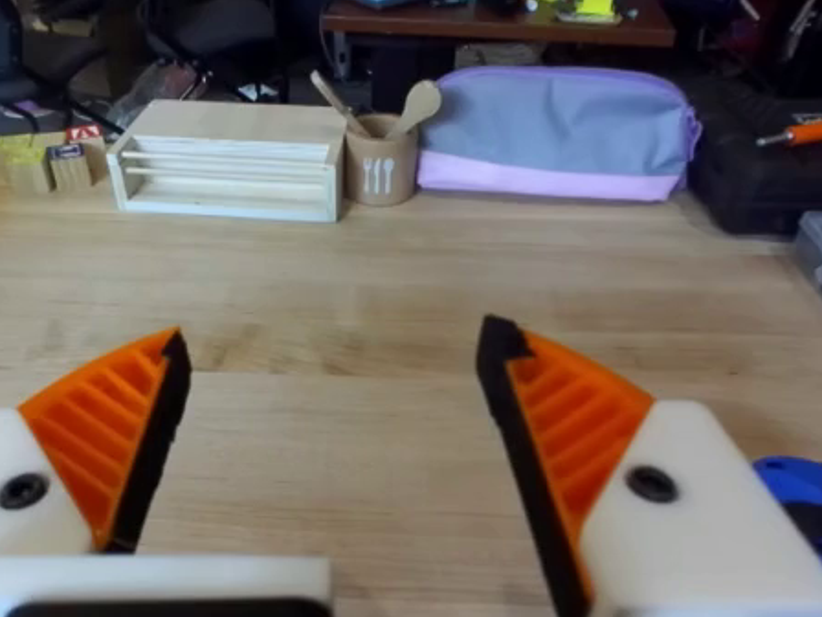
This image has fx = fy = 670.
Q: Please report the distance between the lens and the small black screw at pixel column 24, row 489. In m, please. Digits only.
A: 0.121
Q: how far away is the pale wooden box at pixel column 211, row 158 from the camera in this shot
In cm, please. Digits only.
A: 56.1
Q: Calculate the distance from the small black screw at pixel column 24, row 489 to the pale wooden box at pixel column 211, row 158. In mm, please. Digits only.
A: 466
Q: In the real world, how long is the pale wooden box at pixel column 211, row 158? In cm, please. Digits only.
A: 19.1
